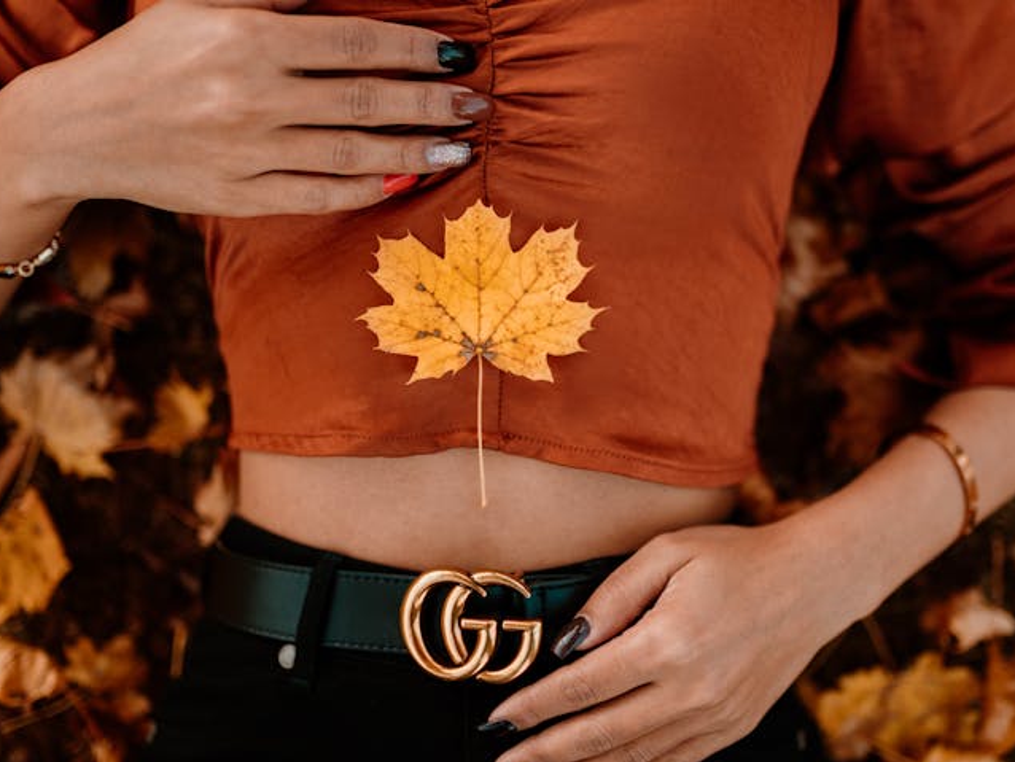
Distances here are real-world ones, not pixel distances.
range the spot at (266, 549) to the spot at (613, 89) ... 30.8 centimeters.
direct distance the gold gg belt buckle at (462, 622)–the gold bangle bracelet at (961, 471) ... 30.4 centimeters.
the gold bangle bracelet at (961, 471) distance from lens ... 70.5 centimeters.
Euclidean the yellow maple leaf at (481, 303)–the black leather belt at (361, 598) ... 16.5 centimeters.
